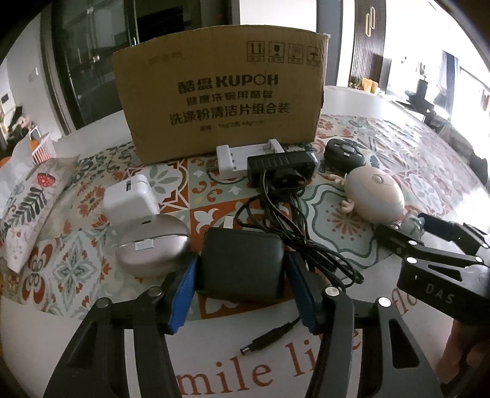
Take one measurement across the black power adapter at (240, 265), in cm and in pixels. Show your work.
Real size ≈ 4.9 cm
Endpoints: (200, 262), (283, 269)
Size in the image = √((283 - 200)² + (269 - 262)²) = 83 px
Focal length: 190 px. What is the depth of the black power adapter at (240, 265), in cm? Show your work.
Distance = focal length · real size / size in the image = 190 · 4.9 / 83 = 11.2 cm
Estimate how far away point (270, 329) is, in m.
0.103
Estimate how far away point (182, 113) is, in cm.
17.2
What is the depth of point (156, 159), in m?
0.210
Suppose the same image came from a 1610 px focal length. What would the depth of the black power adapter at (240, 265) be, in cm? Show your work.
Distance = focal length · real size / size in the image = 1610 · 4.9 / 83 = 95.0 cm
